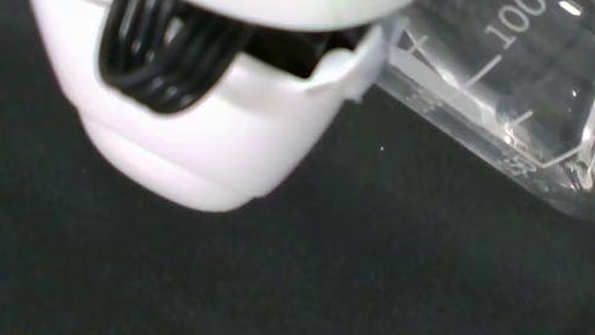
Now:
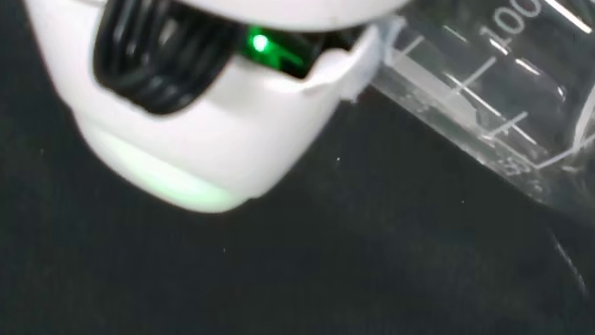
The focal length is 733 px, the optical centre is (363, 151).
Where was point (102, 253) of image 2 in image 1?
[151, 269]
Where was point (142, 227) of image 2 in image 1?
[188, 239]
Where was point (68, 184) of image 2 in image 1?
[113, 204]
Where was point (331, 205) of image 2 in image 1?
[381, 198]
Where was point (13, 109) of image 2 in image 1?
[58, 137]
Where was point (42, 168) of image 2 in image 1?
[88, 190]
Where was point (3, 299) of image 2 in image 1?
[58, 323]
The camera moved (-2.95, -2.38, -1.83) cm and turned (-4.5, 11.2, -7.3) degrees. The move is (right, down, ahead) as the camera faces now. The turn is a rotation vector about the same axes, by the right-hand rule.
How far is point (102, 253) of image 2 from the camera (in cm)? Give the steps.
Match in image 1: (151, 269)
Lens distortion: small
Corrected for the turn = (151, 269) rotated by (4.5, -11.2, 7.3) degrees = (-24, 178)
Parallax in x = -24 - 102 = -126 px
Pixels from centre = -24 - 363 = -387 px
Depth = (focal length * move right - pixels from centre * move ahead) / parallax = (733 * (-2.95) - (-387) * (-1.83)) / (-126) = (-2162.35 - 708.21) / (-126) = -2870.56 / (-126) = 22.8 cm
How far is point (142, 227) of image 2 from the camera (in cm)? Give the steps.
Match in image 1: (188, 239)
Lens distortion: small
Corrected for the turn = (188, 239) rotated by (4.5, -11.2, 7.3) degrees = (22, 151)
Parallax in x = 22 - 142 = -120 px
Pixels from centre = 22 - 363 = -341 px
Depth = (focal length * move right - pixels from centre * move ahead) / parallax = (733 * (-2.95) - (-341) * (-1.83)) / (-120) = (-2162.35 - 624.03) / (-120) = -2786.38 / (-120) = 23.2 cm
